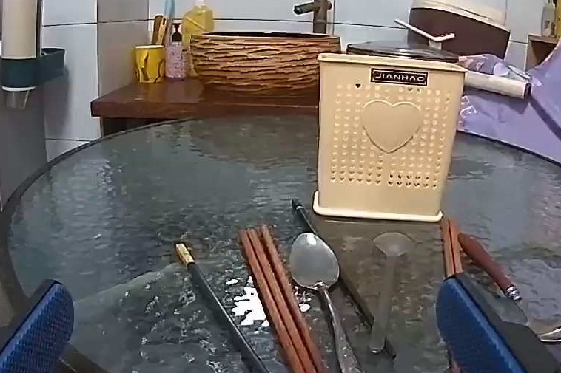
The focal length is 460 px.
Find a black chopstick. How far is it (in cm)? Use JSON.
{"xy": [243, 344], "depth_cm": 26.1}
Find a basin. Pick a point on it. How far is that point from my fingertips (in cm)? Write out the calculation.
Where the fingertips would meet: at (255, 267), depth ~ 13.1 cm
Basin: at (265, 60), depth ~ 99.3 cm
Forward = object depth - fingertip depth = 99.3 - 13.1 = 86.2 cm
Right of the fingertips ~ 2.0 cm
Down from the fingertips ~ -23.3 cm
Distance = sqrt(forward**2 + right**2 + down**2) = sqrt(86.2**2 + 2.0**2 + (-23.3)**2) = 89.3 cm
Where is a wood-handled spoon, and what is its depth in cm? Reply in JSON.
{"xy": [516, 292], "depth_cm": 29.1}
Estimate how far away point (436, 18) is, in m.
1.123
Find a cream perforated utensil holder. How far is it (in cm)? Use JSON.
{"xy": [388, 137], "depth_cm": 41.4}
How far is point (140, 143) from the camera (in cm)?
68.7
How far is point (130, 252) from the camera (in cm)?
36.9
